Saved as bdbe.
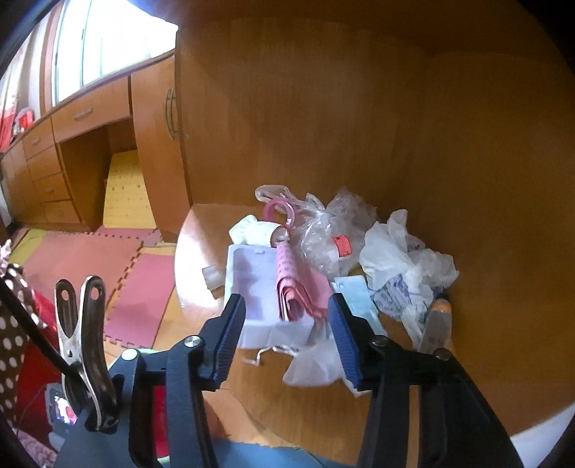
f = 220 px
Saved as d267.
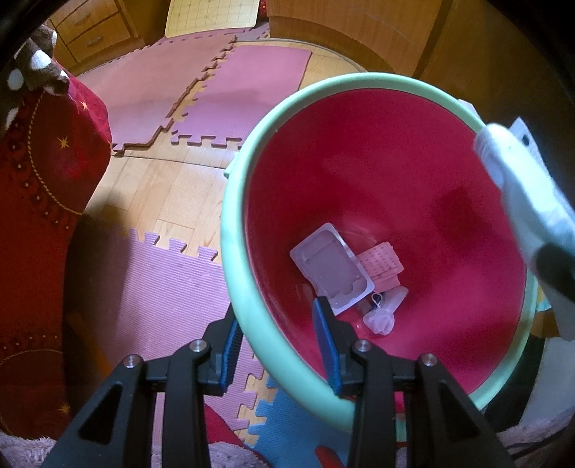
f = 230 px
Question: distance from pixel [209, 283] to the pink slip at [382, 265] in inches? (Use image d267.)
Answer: Approximately 10.6 inches.

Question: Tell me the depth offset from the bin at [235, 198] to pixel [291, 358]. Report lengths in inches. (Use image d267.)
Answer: Approximately -1.2 inches.

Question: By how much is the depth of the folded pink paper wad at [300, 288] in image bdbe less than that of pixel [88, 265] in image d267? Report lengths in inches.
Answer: 6.7 inches.

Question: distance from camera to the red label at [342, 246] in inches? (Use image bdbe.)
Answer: Approximately 10.0 inches.

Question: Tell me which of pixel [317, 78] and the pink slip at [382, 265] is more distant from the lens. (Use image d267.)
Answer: Pixel [317, 78].

